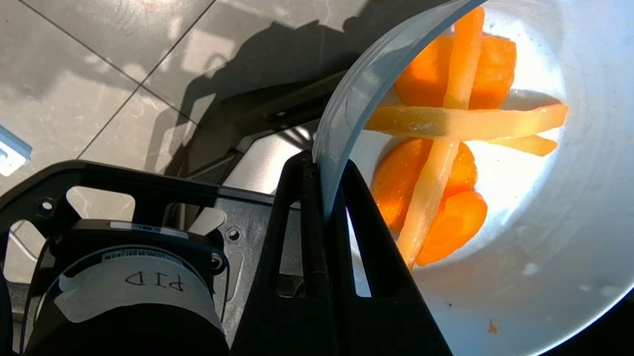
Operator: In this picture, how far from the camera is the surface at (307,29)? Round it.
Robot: about 0.66 m
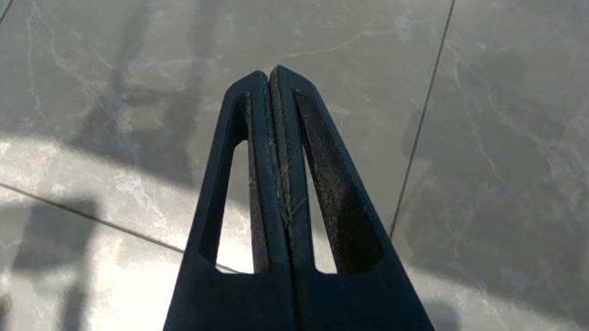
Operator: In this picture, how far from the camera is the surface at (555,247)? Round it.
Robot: about 0.70 m
